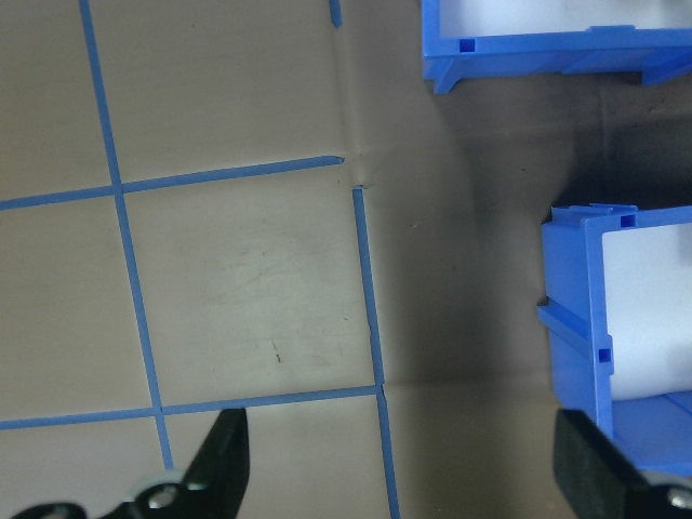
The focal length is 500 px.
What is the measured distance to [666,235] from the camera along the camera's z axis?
0.476 m

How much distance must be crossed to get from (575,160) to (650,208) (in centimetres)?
8.5

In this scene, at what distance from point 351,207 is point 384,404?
209 mm

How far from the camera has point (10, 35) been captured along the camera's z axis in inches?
19.63

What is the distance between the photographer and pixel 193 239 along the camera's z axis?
0.514 m

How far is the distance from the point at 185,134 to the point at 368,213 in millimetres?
199

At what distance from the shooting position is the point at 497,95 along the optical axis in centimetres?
47.5

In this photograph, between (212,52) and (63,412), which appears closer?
(212,52)

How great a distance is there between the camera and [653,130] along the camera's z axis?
469 mm

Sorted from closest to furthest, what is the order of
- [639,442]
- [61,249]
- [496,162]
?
[639,442] → [496,162] → [61,249]

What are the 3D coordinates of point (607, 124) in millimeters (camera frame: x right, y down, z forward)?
(242, -128, 472)

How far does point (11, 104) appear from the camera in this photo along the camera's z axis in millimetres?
508

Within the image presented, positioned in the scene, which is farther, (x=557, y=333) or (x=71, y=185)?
(x=71, y=185)

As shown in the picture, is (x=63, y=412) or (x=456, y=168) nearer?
(x=456, y=168)

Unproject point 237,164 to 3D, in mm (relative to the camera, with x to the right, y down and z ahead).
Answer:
(-113, -95, 501)

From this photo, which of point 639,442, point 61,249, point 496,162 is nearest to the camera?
point 639,442

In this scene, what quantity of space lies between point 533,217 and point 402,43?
20.9cm

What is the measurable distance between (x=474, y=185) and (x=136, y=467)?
47.3cm

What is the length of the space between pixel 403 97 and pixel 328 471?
1.300 ft

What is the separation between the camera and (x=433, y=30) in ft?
1.135

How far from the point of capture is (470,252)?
1.630 ft

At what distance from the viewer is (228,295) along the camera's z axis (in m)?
0.520

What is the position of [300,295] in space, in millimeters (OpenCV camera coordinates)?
(-52, 37, 515)
